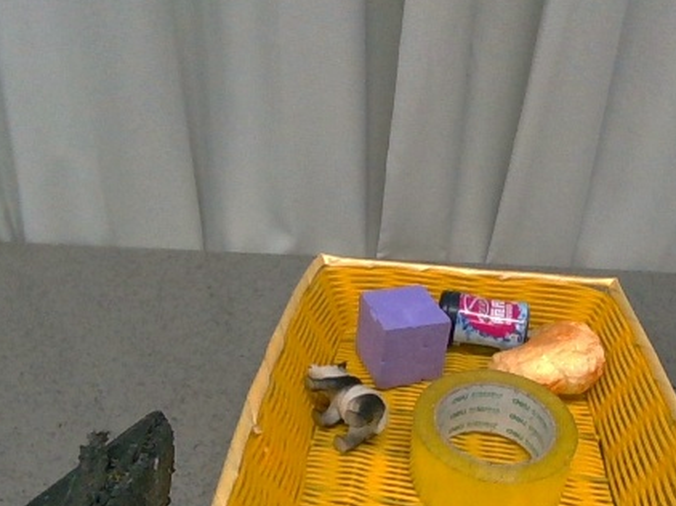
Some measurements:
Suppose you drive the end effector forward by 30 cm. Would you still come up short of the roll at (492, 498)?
no
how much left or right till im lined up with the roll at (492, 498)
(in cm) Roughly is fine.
Estimate: 6 cm right.
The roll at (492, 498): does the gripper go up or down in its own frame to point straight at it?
Move down.
